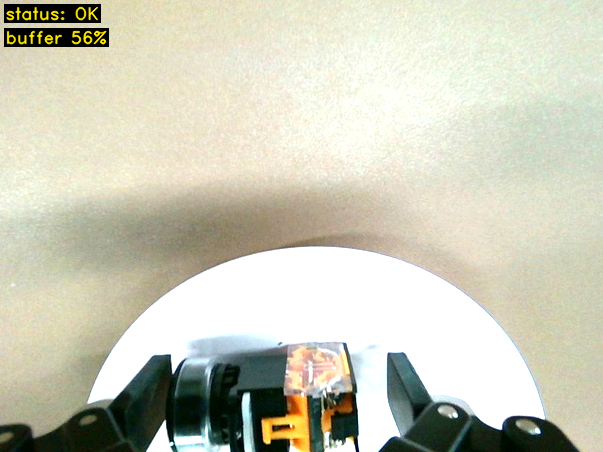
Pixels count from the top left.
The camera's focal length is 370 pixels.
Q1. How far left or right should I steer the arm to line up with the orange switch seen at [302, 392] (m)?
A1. That's 0.010 m to the right.

